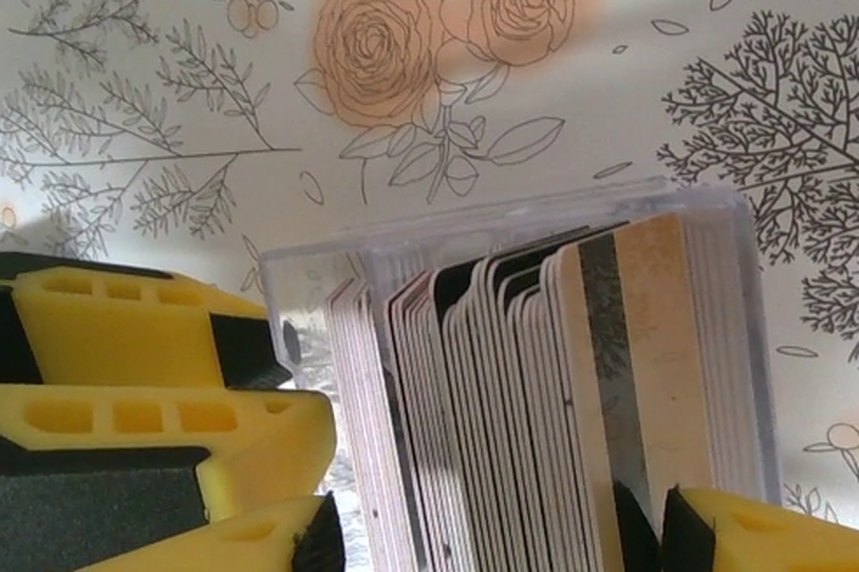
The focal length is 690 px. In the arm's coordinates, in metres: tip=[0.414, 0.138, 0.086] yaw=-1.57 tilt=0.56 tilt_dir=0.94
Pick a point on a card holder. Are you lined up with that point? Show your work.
Card holder: at (534, 364)
Spot straight below the gripper: (510, 516)
Offset right in the image ~ 0.004 m
Offset up in the image ~ 0.022 m
Image right, in the arm's axes = (cos(yaw), sin(yaw)) = (cos(-1.57), sin(-1.57)) = (0.001, -1.000)
Image up, in the arm's axes = (-sin(yaw), cos(yaw)) = (1.000, 0.001)
Move = offset right * image right + offset up * image up = 0.004 * (0.001, -1.000) + 0.022 * (1.000, 0.001) = (0.022, -0.004) m
Target = tip + move = (0.414, 0.138) + (0.022, -0.004) = (0.436, 0.134) m
Length of the move = sqrt(0.022**2 + (-0.004)**2) = 0.022 m
Lined up (within 0.02 m)? 0.022 >= 0.02, so no
